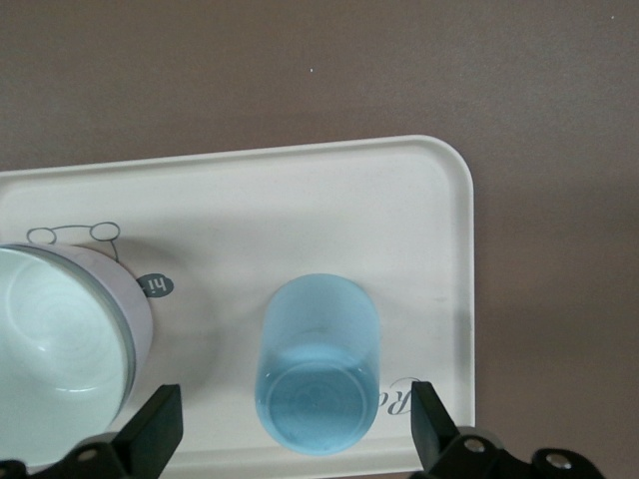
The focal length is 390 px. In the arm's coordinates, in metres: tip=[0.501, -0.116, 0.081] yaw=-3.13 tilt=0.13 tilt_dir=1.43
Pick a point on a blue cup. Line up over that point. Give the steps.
Blue cup: at (319, 364)
Where the gripper would land: (298, 390)
Gap right in the image ≈ 0.010 m
Gap up in the image ≈ 0.011 m
Image right, in the arm's axes = (cos(yaw), sin(yaw)) = (cos(-3.13), sin(-3.13)) = (-1.000, -0.012)
Image up, in the arm's axes = (-sin(yaw), cos(yaw)) = (0.012, -1.000)
Move = gap right × image right + gap up × image up = 0.010 × (-1.000, -0.012) + 0.011 × (0.012, -1.000) = (-0.010, -0.011) m
Target = tip + move = (0.501, -0.116) + (-0.010, -0.011) = (0.491, -0.127) m
Length of the move = √((-0.010)² + (-0.011)²) = 0.015 m
Lined up already (within 0.02 m)? 0.015 < 0.02, so yes
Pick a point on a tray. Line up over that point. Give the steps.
Tray: at (299, 189)
Where the gripper would land: (298, 390)
Gap right in the image ≈ -0.004 m
Gap up in the image ≈ 0.078 m
Image right, in the arm's axes = (cos(yaw), sin(yaw)) = (cos(-3.13), sin(-3.13)) = (-1.000, -0.012)
Image up, in the arm's axes = (-sin(yaw), cos(yaw)) = (0.012, -1.000)
Move = gap right × image right + gap up × image up = -0.004 × (-1.000, -0.012) + 0.078 × (0.012, -1.000) = (0.005, -0.078) m
Target = tip + move = (0.501, -0.116) + (0.005, -0.078) = (0.506, -0.194) m
Length of the move = √(0.005² + (-0.078)²) = 0.078 m
Lined up already (within 0.02 m)? 0.078 ≥ 0.02, so no
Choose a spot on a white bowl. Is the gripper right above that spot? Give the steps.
White bowl: at (54, 344)
Where the gripper would land: (298, 390)
Gap right in the image ≈ -0.156 m
Gap up in the image ≈ -0.013 m (as if seen from straight overhead; perspective puts the point's pixel above the landing spot)
Image right, in the arm's axes = (cos(yaw), sin(yaw)) = (cos(-3.13), sin(-3.13)) = (-1.000, -0.012)
Image up, in the arm's axes = (-sin(yaw), cos(yaw)) = (0.012, -1.000)
Move = gap right × image right + gap up × image up = -0.156 × (-1.000, -0.012) + (-0.013) × (0.012, -1.000) = (0.156, 0.015) m
Target = tip + move = (0.501, -0.116) + (0.156, 0.015) = (0.657, -0.101) m
Length of the move = √(0.156² + 0.015²) = 0.157 m
Lined up (within 0.02 m)? 0.157 ≥ 0.02, so no
